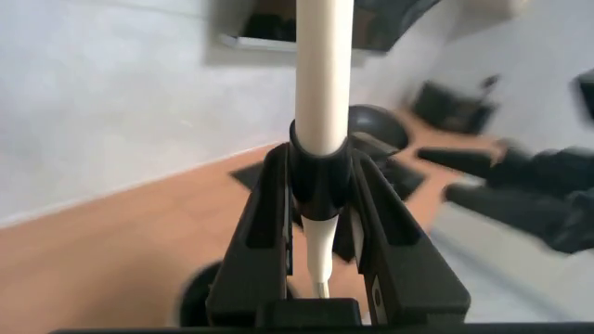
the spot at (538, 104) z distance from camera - 1.7 m
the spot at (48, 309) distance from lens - 0.5 m
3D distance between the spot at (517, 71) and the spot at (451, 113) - 0.5 m
